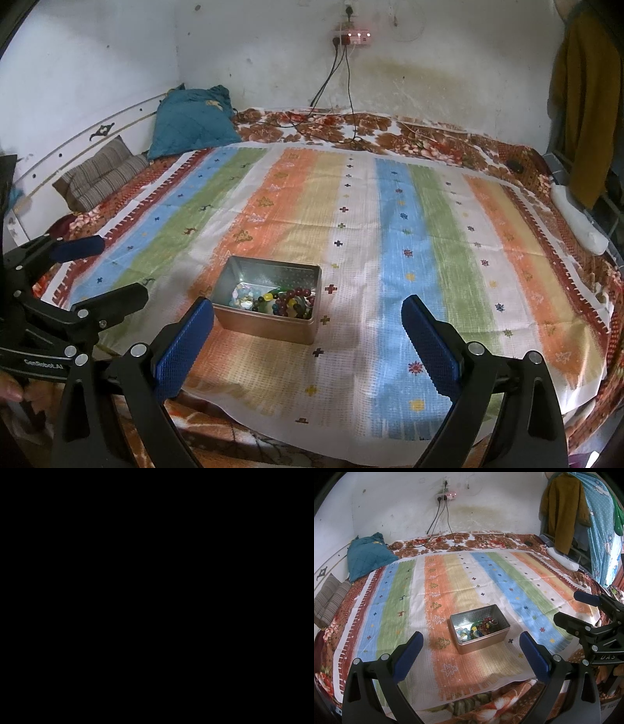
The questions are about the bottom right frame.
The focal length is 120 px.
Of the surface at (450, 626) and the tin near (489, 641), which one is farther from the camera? the surface at (450, 626)
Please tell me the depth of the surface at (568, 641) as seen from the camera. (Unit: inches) ~11.6in
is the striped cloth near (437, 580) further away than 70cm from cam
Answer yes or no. no
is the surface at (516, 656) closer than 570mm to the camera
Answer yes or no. yes
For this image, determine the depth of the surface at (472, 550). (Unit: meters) ~0.858m
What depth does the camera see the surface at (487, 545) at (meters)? ~0.949m
